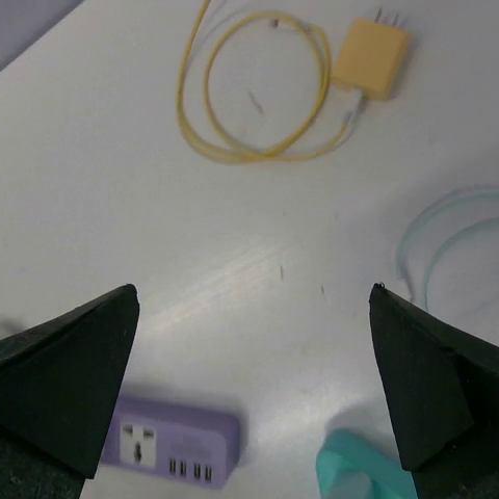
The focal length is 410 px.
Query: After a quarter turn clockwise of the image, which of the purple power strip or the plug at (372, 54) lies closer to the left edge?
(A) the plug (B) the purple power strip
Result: B
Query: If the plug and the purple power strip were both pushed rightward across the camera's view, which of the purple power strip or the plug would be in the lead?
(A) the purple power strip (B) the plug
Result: B
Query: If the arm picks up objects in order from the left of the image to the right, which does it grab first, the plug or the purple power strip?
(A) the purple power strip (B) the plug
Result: A
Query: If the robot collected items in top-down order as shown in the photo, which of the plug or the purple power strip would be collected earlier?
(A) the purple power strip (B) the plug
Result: B
